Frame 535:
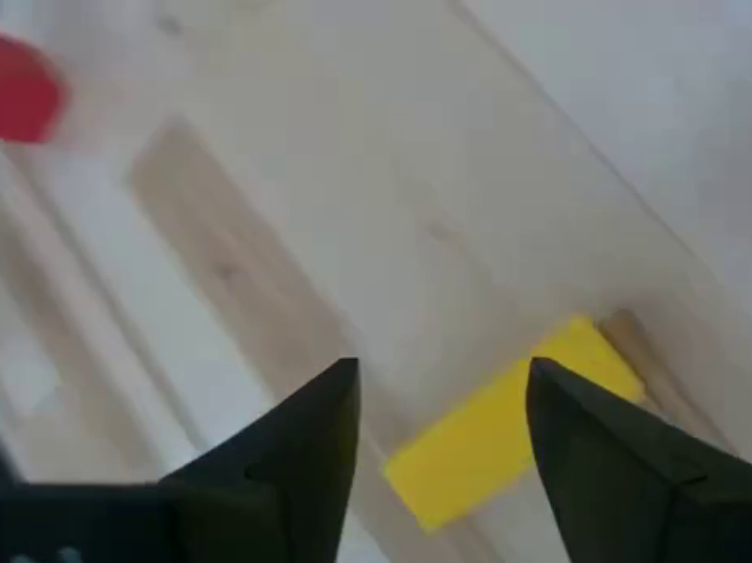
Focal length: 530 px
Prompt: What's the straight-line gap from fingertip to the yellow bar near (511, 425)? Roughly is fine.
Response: Close to 42 mm.

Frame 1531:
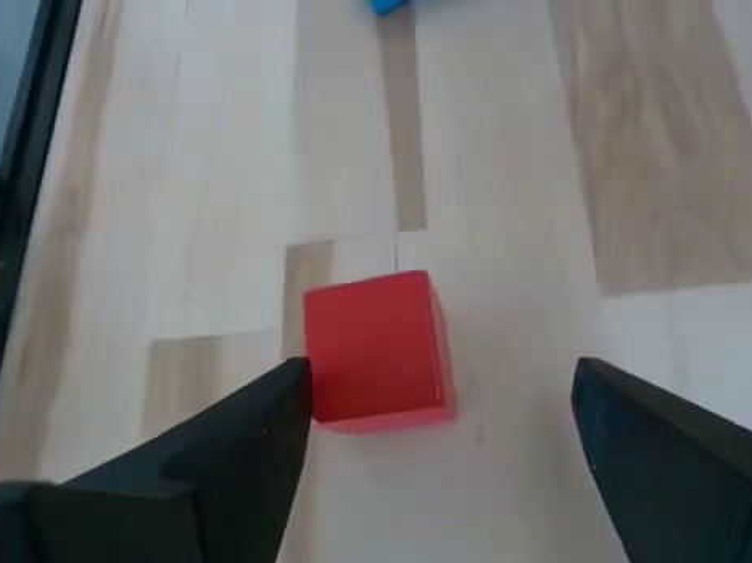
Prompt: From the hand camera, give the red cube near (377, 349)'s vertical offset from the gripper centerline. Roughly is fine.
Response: I'd say 6 mm up.

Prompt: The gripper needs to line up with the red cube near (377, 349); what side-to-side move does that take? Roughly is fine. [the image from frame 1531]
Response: 15 mm left or so.

